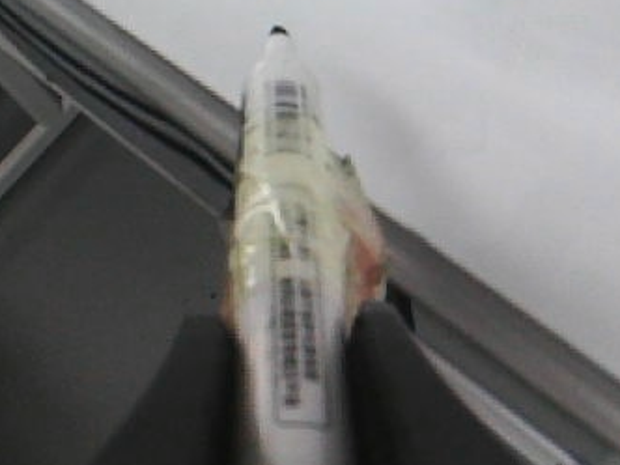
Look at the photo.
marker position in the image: [281, 243]
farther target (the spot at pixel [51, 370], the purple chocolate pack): not found
